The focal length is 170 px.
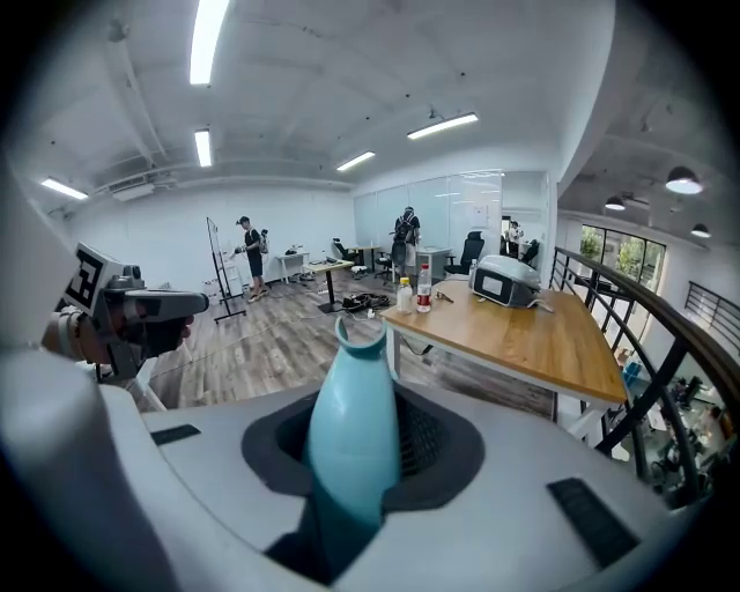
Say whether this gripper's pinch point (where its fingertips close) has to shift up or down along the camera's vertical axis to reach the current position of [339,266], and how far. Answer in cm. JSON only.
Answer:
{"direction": "up", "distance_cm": 45.6}

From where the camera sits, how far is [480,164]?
2.73 meters

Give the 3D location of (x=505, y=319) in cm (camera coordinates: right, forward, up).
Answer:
(63.5, 68.6, -11.6)

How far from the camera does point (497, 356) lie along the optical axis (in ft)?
1.59

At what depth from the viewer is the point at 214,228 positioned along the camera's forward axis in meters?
2.80

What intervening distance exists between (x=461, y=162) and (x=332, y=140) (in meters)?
3.30

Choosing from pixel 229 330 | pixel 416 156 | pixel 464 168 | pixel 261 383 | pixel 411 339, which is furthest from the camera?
pixel 416 156

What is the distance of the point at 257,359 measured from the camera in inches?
66.36

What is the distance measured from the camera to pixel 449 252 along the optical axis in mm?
3741

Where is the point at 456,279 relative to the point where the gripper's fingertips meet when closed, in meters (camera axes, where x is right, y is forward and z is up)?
(0.716, 1.221, 0.178)

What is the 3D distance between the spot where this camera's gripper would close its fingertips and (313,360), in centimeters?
177.8

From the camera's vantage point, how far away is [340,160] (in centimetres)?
470.7

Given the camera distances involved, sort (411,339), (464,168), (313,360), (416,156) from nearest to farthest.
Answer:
(313,360) → (411,339) → (464,168) → (416,156)

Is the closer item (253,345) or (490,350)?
(490,350)

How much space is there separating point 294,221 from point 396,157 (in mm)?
3413

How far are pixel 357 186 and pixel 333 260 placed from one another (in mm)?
4156

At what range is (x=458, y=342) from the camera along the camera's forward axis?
58.8 centimetres

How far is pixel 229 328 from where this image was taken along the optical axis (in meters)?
2.34

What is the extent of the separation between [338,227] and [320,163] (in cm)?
208.8

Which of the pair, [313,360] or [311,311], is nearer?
[313,360]

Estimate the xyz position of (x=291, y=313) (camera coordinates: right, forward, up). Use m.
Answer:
(-1.275, 2.773, -0.322)

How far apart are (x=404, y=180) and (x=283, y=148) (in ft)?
11.01

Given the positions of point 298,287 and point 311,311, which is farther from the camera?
point 298,287

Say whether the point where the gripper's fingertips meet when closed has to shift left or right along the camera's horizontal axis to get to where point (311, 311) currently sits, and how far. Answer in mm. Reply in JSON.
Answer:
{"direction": "left", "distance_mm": 939}

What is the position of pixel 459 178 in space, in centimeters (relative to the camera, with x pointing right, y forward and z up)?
(200.5, 319.1, 255.7)

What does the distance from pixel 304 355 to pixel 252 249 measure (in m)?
2.77

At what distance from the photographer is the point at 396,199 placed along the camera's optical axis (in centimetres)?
453.4
